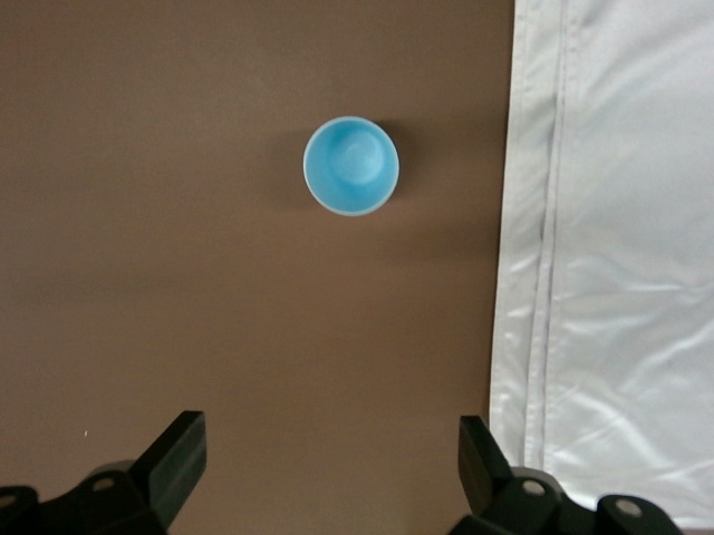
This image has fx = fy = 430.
I'd like to know the distance between the cup at pixel (350, 166) and pixel (282, 124). Give it in cm.

7.9 centimeters

Seen from the camera, which is farther off, the cup at pixel (350, 166) or pixel (270, 363)?

pixel (270, 363)

Looking at this photo, what's the depth of pixel (78, 297)? Give it in cm.

49.2 centimeters

Pixel (15, 274) or pixel (282, 124), farther from camera?

pixel (15, 274)

Less than 80 centimeters between the lens and pixel (343, 282)?

yes

please estimate depth for pixel (459, 242)
Give it in cm.

44.5 centimeters

